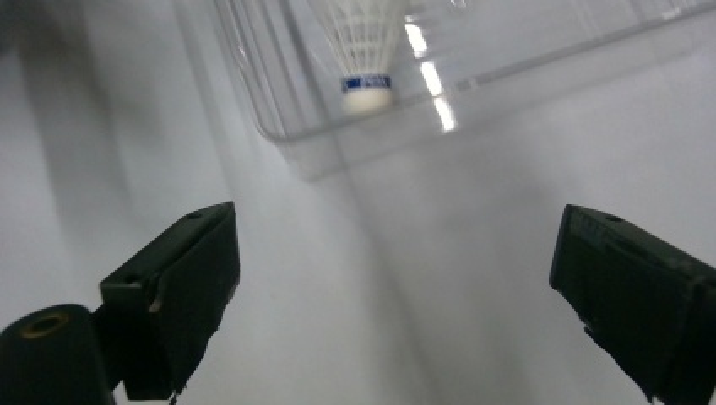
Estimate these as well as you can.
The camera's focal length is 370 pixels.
Operator: Distance of the point at x=296, y=139 from the lens?
Robot: Roughly 8.2 in
Operator: If you measured straight from the point at x=691, y=112 to the point at x=384, y=297 with a ruler, what would you get?
Robot: Roughly 8.2 in
Operator: If I drew a straight line from the point at x=122, y=211 to the point at x=216, y=355, how long would it be?
Robot: Roughly 3.7 in
Operator: How much distance lies between the point at x=500, y=280 and the point at x=296, y=139, point to point?
Robot: Roughly 5.4 in
Operator: Distance of the point at x=691, y=112 from the lens?
Robot: Roughly 8.3 in
